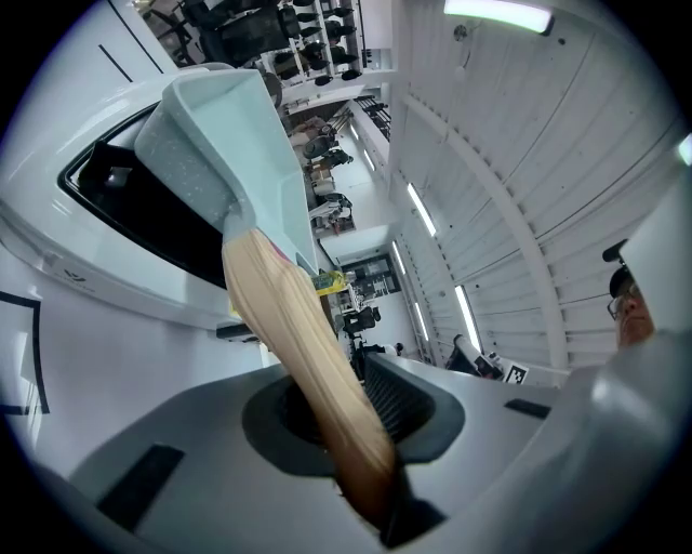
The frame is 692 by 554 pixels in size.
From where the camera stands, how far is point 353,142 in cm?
479.4

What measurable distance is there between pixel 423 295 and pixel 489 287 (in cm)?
246.7

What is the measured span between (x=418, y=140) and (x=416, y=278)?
139.34 inches

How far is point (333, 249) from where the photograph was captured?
5225 millimetres

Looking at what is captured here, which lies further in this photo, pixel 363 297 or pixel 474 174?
pixel 363 297

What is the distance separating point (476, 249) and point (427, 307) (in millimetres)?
2590

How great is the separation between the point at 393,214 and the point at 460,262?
246.8 cm

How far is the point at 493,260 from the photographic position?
1.876 meters

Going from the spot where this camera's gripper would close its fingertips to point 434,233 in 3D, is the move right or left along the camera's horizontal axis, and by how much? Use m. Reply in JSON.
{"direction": "right", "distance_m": 1.543}

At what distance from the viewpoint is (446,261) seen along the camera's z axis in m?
3.212

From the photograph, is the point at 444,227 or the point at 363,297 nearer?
the point at 444,227

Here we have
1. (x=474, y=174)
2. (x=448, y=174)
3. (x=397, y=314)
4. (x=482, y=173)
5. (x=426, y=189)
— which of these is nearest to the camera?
(x=482, y=173)

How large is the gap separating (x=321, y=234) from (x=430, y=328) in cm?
424.0

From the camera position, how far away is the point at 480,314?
2379 mm

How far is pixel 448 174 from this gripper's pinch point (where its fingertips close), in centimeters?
324.6

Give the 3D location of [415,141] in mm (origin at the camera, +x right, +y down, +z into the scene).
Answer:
(1412, -2806, 2653)

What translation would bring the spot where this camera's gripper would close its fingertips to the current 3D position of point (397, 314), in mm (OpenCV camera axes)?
(1449, 1037, 4466)

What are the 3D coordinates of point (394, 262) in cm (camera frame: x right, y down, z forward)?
(142.2, -44.2, 483.5)

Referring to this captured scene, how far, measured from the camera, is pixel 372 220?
4.586 meters

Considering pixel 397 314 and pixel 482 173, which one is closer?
pixel 482 173

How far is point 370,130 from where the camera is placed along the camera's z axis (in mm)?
4171

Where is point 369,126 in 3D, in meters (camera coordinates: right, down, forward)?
(0.718, -4.934, 4.189)

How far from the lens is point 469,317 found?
219.1 cm

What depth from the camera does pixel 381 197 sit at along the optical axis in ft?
14.984

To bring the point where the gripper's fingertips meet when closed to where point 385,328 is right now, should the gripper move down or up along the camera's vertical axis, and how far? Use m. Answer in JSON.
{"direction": "down", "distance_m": 1.452}

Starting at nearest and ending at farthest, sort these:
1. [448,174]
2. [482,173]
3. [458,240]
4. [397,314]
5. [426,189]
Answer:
[482,173] < [448,174] < [458,240] < [426,189] < [397,314]

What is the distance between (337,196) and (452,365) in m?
4.408
